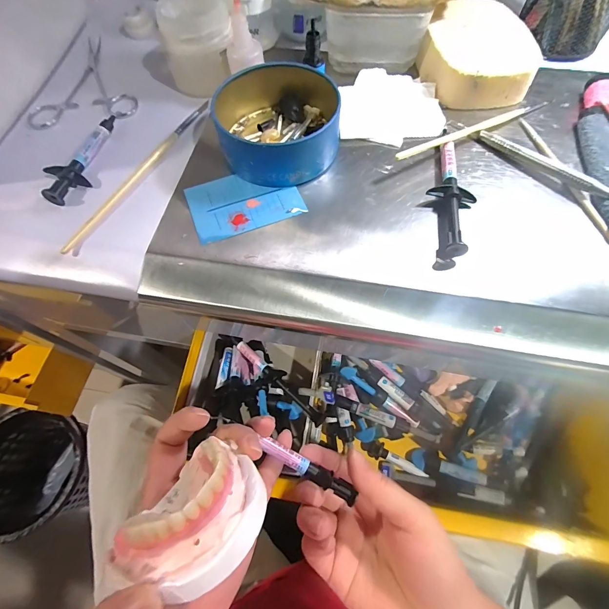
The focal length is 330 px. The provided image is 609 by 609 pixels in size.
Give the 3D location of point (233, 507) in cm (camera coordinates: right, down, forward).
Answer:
(-3.4, 9.8, 15.8)

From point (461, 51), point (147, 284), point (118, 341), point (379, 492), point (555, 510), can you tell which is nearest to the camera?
point (379, 492)

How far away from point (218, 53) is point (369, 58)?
13.7 cm

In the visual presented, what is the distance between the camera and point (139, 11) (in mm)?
345

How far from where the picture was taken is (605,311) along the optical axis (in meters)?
0.206

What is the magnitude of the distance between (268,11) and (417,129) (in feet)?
0.638

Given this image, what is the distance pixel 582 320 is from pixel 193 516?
0.808ft

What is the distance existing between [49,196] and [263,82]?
0.631 feet

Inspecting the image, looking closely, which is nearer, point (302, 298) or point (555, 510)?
point (302, 298)

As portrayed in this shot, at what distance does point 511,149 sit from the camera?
0.851ft

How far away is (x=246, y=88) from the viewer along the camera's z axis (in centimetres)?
27.2

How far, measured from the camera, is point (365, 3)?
0.272m

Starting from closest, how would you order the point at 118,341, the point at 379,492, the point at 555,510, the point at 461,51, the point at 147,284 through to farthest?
the point at 379,492
the point at 147,284
the point at 461,51
the point at 555,510
the point at 118,341

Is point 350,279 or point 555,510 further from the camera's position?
point 555,510

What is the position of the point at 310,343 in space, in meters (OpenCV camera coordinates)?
(0.007, 0.046, 0.388)

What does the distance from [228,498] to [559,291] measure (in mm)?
233

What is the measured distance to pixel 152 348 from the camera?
0.641m

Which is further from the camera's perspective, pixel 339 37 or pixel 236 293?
pixel 339 37

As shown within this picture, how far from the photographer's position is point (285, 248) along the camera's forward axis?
23.3cm

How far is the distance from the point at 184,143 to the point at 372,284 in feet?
0.673

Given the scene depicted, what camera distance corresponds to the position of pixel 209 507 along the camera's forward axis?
146mm

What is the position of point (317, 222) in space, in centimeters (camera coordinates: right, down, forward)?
(1.0, -6.1, 24.4)

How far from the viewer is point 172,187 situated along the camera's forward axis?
10.35 inches
